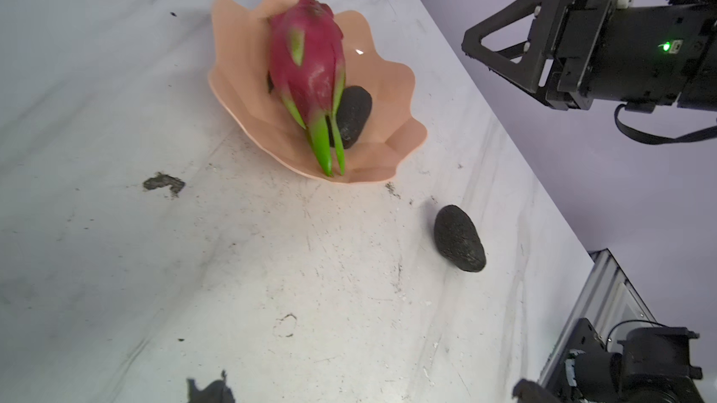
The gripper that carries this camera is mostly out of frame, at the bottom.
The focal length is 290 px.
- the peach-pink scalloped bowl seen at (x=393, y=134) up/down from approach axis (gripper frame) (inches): up by 1
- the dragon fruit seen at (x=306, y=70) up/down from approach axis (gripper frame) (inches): up by 4
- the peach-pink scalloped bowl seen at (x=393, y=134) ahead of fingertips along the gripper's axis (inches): 13
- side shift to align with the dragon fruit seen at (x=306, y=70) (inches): left by 3
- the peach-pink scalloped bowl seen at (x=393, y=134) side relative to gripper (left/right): right
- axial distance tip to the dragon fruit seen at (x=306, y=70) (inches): 10
